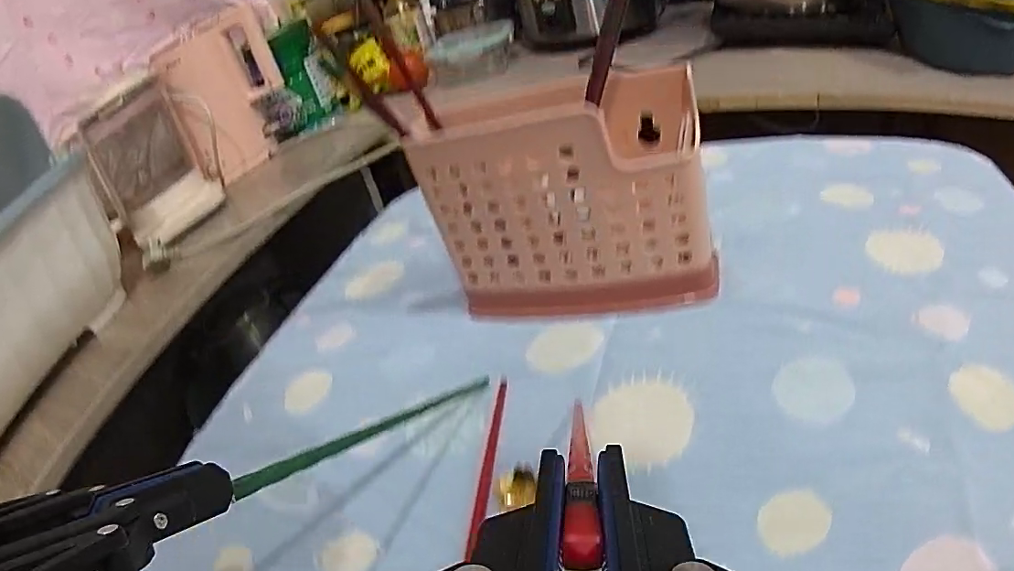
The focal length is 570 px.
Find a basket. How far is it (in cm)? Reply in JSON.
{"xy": [567, 207], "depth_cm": 34.1}
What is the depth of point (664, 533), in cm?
9.1
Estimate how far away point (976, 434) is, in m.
0.239
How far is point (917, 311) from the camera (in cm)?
31.5
